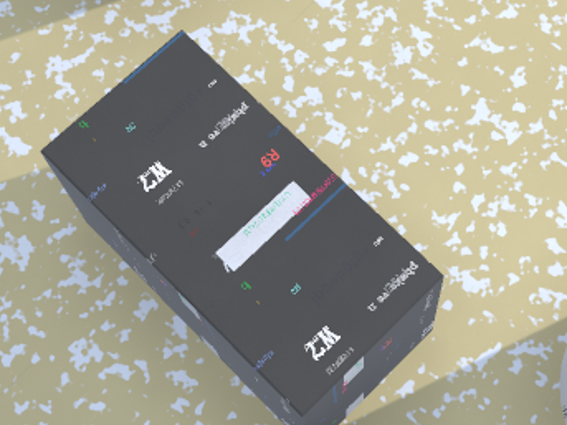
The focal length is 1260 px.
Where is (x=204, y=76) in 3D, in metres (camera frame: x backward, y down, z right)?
(-0.445, -0.048, -0.028)

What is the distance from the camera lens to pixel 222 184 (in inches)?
17.00

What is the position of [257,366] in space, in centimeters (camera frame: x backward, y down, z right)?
(-41.1, 4.9, -0.8)

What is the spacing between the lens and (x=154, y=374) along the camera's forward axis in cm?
49.4

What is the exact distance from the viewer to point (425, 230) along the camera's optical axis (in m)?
0.505

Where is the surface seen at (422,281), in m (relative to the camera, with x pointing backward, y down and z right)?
(-0.417, 0.023, 0.046)

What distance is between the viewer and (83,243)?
512mm

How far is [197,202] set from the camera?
0.430 meters

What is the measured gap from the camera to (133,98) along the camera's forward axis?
444 mm

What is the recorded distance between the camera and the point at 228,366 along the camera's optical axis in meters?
0.487

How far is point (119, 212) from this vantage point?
43.1 centimetres

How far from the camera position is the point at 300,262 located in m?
0.421
